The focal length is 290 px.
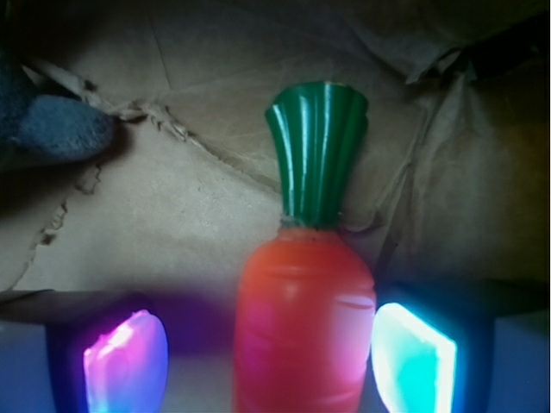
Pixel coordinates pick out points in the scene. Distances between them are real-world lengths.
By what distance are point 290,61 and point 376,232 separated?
59 millimetres

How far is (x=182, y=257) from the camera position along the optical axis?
0.258ft

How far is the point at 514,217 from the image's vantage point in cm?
8.1

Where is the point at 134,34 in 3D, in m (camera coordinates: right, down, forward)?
(-0.047, -0.058, 0.090)

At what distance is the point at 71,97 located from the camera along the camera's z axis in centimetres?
7.8

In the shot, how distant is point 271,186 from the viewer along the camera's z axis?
0.264 feet

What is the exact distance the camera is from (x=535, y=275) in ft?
0.259

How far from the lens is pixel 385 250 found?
80 mm

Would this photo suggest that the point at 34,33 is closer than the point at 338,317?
No

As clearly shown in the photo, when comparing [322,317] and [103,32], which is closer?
[322,317]

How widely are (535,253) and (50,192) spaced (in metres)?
0.148

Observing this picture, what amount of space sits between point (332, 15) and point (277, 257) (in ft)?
0.269

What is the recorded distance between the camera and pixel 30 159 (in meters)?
0.068

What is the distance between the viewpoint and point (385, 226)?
8.0cm

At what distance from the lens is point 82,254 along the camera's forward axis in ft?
0.258

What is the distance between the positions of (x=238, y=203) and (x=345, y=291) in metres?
0.038

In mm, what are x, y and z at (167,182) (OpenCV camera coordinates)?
(-32, -7, 82)

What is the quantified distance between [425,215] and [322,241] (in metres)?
0.035

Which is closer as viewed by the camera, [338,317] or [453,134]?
[338,317]

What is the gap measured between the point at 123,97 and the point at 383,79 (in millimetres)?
80

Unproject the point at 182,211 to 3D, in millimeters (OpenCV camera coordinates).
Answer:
(-27, 1, 81)
